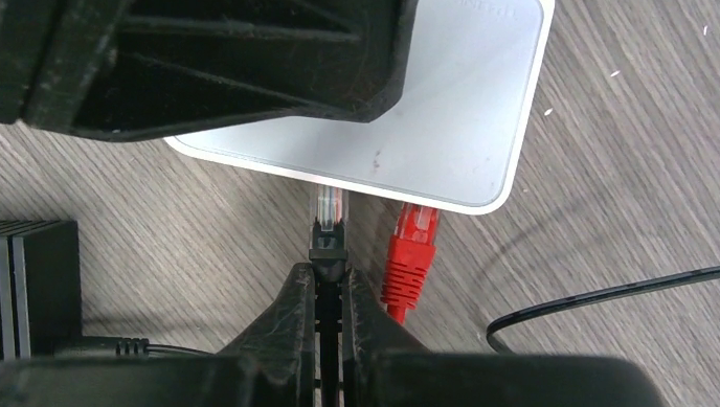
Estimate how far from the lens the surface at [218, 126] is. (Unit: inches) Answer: 3.3 in.
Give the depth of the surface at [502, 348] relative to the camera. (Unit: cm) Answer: 16.6 cm.
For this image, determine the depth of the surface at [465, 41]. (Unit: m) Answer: 0.127 m.
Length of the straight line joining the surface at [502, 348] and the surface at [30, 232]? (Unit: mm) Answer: 157 mm.
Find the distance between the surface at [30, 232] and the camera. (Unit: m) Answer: 0.119 m.
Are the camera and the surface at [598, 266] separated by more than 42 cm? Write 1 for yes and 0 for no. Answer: 0
